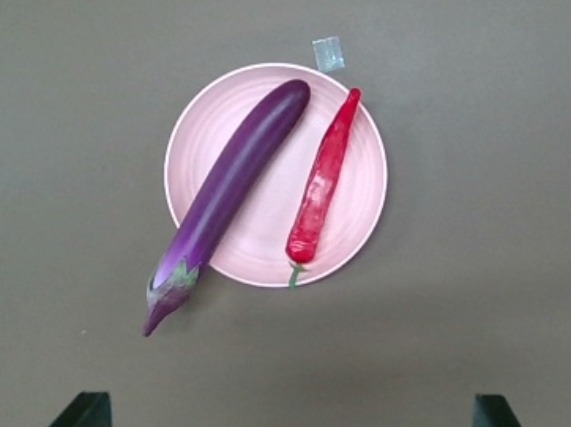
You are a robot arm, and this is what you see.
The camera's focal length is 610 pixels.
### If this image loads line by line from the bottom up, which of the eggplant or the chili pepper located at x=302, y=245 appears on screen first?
the chili pepper

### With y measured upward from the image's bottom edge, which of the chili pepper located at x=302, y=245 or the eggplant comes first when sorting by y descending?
the eggplant

